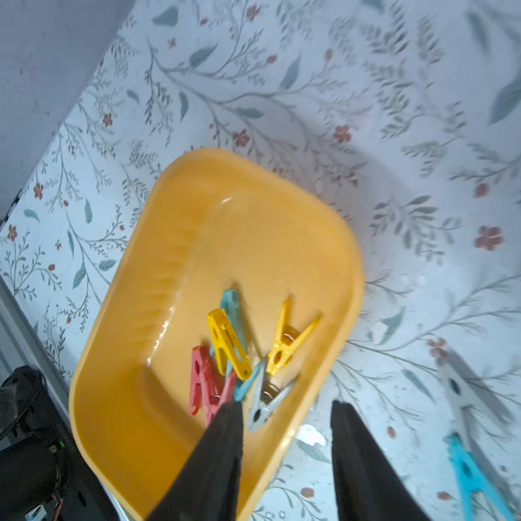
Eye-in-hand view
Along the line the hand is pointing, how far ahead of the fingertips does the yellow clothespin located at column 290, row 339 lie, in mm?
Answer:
121 millimeters
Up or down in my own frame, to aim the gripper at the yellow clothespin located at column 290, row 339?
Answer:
down
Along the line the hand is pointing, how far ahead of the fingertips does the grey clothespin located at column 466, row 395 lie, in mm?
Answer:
80 millimeters
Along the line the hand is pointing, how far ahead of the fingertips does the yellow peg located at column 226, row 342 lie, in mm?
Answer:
115 millimeters
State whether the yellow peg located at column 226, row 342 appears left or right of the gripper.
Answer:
left
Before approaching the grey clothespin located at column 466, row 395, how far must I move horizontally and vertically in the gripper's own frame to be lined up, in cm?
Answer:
right 13 centimeters / down 8 centimeters
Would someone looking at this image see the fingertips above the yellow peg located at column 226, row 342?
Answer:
no
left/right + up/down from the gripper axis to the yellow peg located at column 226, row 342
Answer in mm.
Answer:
left 48 millimeters / down 72 millimeters
